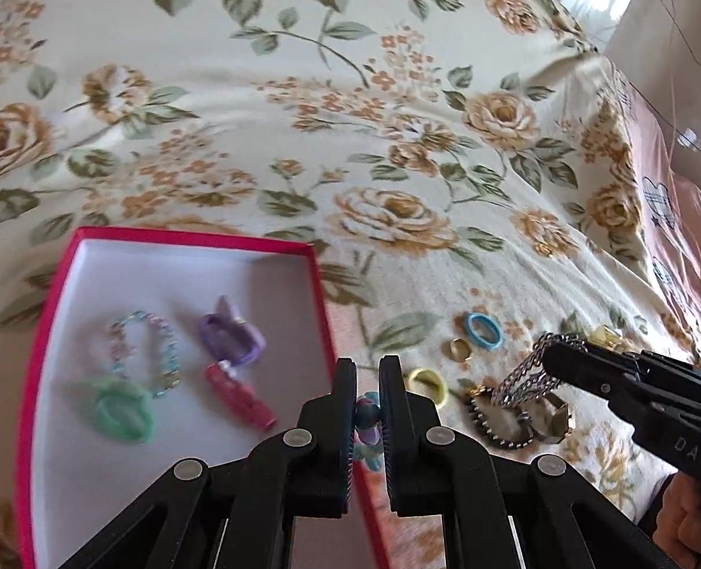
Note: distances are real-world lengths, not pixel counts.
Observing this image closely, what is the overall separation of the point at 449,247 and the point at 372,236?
0.307 feet

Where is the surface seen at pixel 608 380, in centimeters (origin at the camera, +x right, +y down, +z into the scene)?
(12.5, 4.8, 13.7)

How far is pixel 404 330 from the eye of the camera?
1.028 feet

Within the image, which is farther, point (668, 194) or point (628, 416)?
point (668, 194)

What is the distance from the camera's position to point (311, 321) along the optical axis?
28.4 cm

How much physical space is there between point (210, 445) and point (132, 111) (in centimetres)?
41.6

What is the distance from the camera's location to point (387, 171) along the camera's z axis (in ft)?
1.548

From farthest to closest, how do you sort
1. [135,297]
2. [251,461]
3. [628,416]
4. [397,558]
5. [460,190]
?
[460,190], [135,297], [397,558], [628,416], [251,461]

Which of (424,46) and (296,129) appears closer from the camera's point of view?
(296,129)

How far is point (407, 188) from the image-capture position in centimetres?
45.7

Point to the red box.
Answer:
(34, 379)

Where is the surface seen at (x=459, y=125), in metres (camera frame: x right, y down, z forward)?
(0.200, -0.295, 0.599)

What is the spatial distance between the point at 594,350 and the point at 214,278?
0.911 feet

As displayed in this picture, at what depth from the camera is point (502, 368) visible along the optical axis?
311mm

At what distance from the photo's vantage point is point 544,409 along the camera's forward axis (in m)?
0.288

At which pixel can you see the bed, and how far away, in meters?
[246,83], 0.435 meters

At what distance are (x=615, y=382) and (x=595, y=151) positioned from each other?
724 millimetres

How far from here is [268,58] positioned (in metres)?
0.423

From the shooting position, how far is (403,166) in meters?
0.494
